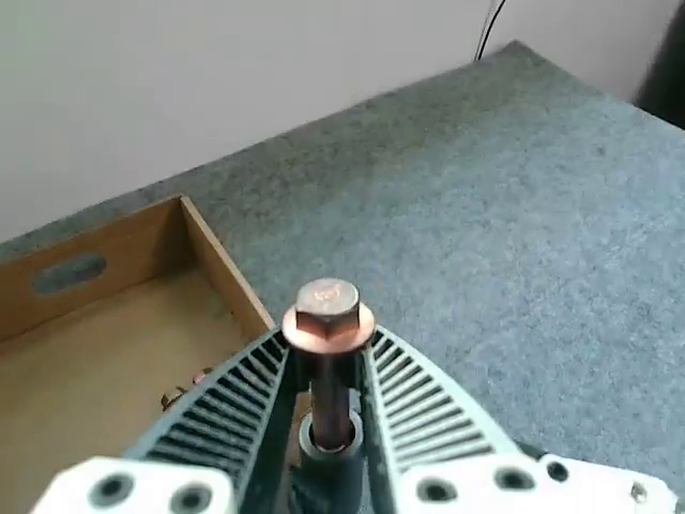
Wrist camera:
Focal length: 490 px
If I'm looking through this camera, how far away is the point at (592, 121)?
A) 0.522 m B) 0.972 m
A
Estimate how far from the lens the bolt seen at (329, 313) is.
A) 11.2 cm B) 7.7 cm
A
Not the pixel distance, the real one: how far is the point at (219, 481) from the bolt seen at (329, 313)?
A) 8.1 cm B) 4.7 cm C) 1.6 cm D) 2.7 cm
B
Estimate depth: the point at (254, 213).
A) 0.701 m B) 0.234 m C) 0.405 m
C
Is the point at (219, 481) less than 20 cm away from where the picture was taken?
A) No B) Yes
B
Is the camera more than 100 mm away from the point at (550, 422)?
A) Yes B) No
A
